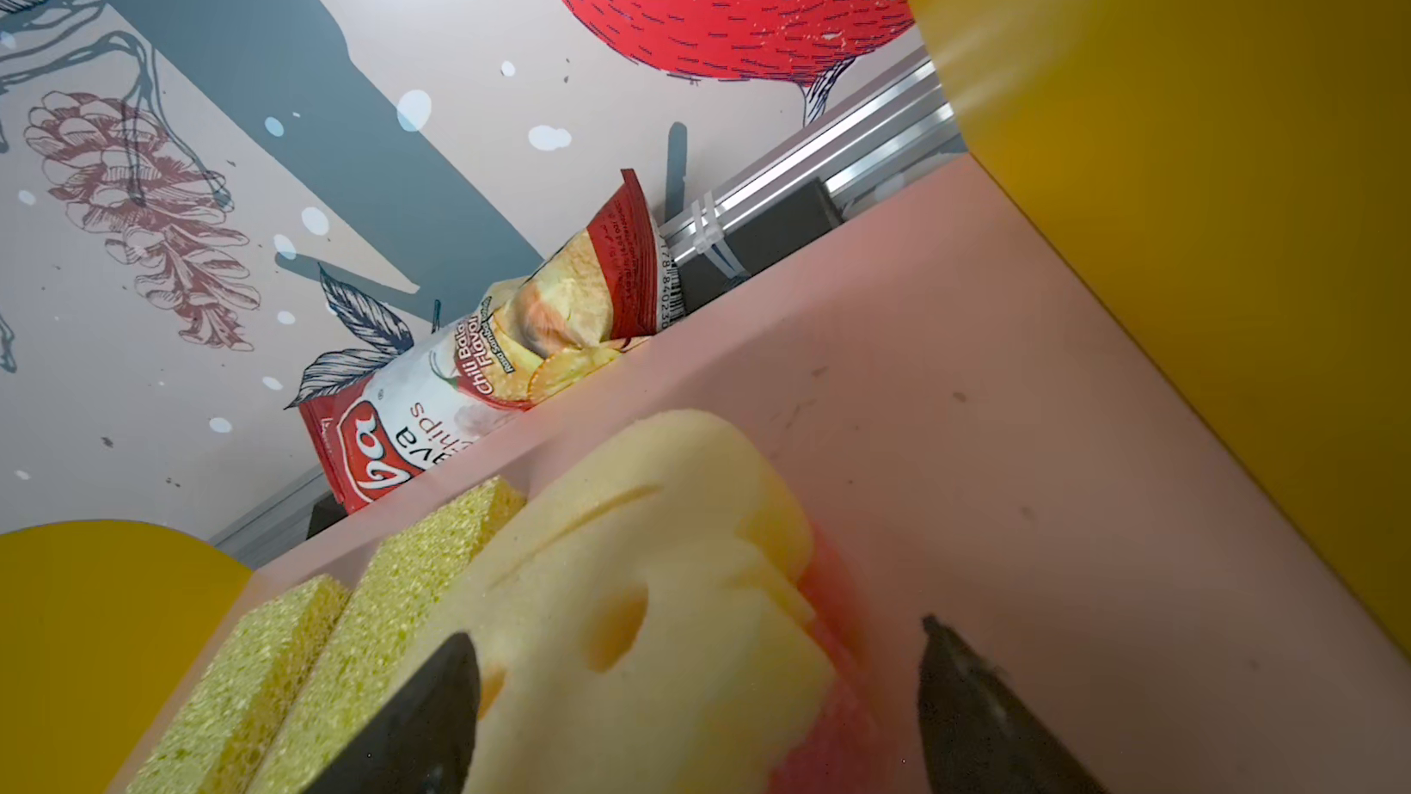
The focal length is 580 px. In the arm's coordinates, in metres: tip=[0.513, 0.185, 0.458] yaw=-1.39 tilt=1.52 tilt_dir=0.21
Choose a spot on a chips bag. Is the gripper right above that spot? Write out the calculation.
Chips bag: pixel (398, 401)
Where the gripper would land: (806, 759)
Gap right in the image: about -0.184 m
Gap up in the image: about 0.192 m
Image right, in the arm's axes = (cos(yaw), sin(yaw)) = (cos(-1.39), sin(-1.39)) = (0.180, -0.984)
Image up, in the arm's axes = (-sin(yaw), cos(yaw)) = (0.984, 0.180)
Move = gap right * image right + gap up * image up = -0.184 * (0.180, -0.984) + 0.192 * (0.984, 0.180) = (0.156, 0.216) m
Target = tip + move = (0.513, 0.185) + (0.156, 0.216) = (0.669, 0.401) m
Length of the move = sqrt(0.156^2 + 0.216^2) = 0.266 m
Lined up (within 0.02 m)? 0.266 >= 0.02, so no
